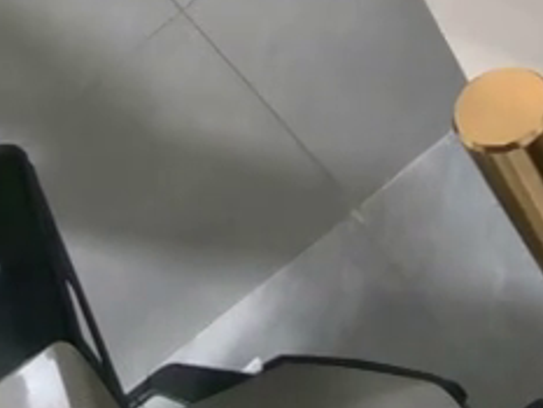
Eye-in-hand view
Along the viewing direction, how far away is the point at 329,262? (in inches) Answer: About 38in.
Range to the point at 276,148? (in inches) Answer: About 32in.
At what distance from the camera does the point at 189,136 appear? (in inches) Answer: About 30in.
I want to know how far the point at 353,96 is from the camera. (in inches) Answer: About 32in.
